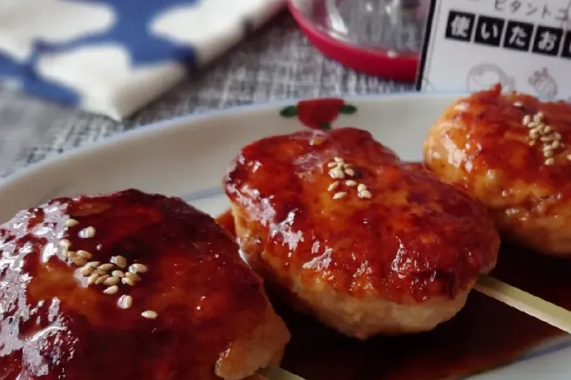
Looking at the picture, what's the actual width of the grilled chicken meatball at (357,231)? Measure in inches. 1.9 inches.
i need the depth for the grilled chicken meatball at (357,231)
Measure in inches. 10.9 inches.
